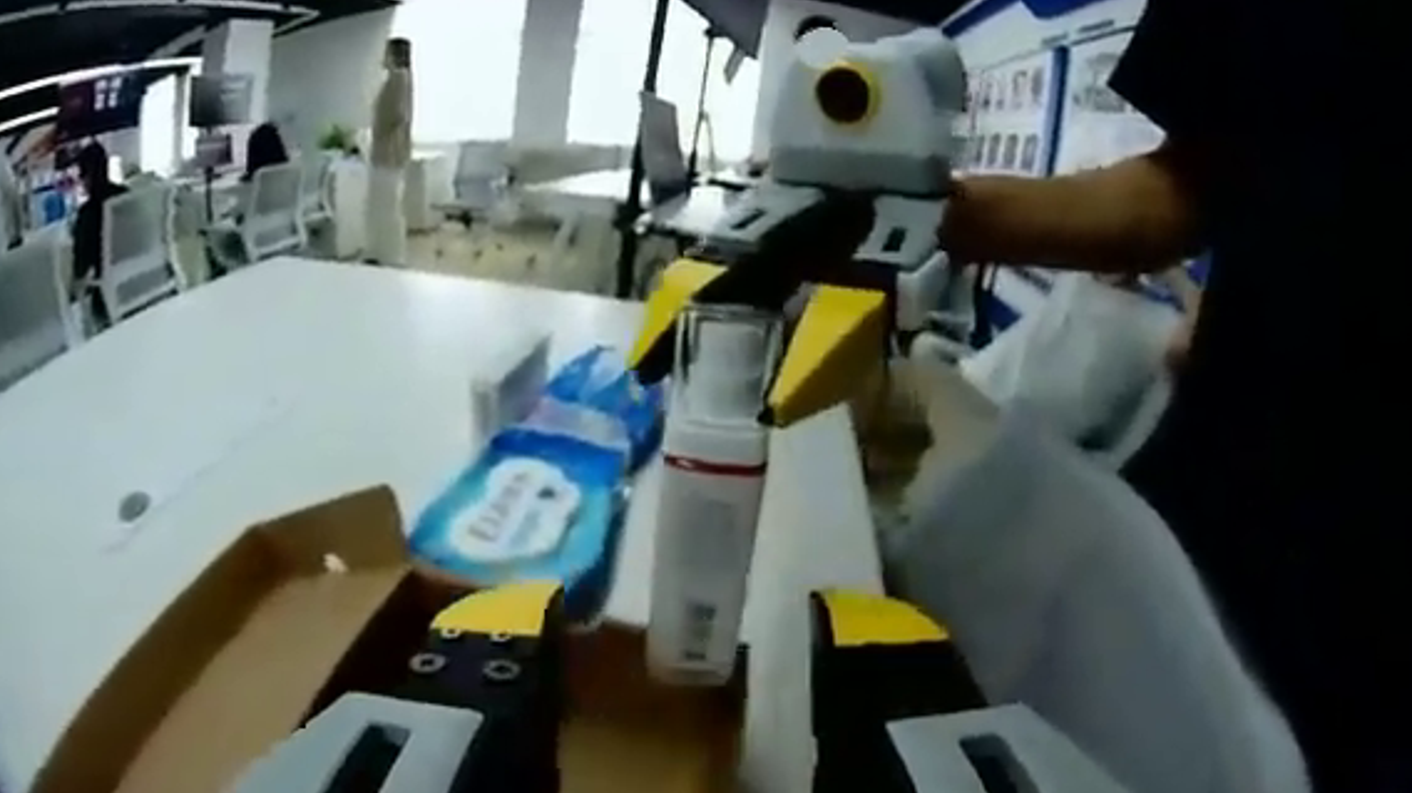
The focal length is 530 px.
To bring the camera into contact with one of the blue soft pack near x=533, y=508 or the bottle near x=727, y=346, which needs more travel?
the blue soft pack
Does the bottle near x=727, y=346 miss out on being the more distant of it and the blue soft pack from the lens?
yes
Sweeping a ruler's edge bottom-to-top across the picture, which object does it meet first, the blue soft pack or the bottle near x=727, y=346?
the blue soft pack
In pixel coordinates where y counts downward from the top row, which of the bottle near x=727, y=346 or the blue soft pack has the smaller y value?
the bottle
